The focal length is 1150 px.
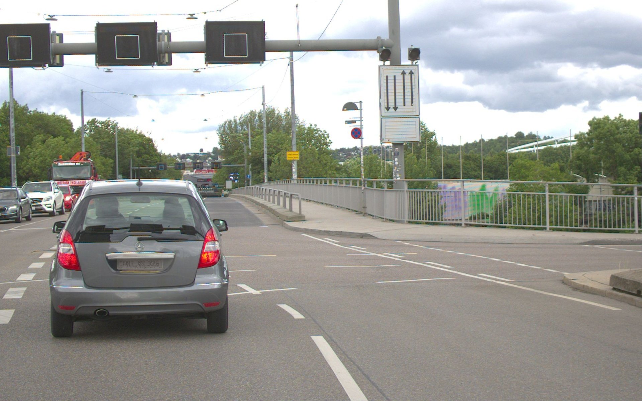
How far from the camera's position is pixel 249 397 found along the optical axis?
325 inches

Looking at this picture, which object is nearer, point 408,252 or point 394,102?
point 408,252

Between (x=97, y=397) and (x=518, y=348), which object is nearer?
(x=97, y=397)

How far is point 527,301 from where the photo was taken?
14.6m

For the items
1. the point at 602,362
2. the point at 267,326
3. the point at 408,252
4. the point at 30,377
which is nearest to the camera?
the point at 30,377

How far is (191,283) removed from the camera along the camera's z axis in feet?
34.9

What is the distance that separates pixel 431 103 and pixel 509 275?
19370 mm

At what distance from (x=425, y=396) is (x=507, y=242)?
20.7 meters

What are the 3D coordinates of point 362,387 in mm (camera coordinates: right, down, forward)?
(330, 1419, 8583)

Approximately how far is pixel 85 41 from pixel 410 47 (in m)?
9.96

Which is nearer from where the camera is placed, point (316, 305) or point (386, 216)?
point (316, 305)

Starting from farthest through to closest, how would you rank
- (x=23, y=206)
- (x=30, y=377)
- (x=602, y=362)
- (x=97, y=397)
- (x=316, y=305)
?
(x=23, y=206) → (x=316, y=305) → (x=602, y=362) → (x=30, y=377) → (x=97, y=397)

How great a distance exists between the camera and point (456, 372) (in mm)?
9158

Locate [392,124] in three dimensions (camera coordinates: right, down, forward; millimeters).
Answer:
(2277, -2206, 35395)

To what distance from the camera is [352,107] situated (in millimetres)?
35641

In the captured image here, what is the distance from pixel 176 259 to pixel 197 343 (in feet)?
2.90

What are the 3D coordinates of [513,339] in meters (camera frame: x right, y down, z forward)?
(1.90, 1.38, 11.17)

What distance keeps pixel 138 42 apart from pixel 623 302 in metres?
22.9

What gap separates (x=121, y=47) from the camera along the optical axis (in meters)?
34.6

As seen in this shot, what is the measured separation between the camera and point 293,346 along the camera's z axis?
35.0ft

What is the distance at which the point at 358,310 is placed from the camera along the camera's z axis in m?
13.6

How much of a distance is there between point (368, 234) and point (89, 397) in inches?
888

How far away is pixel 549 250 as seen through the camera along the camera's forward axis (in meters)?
25.4
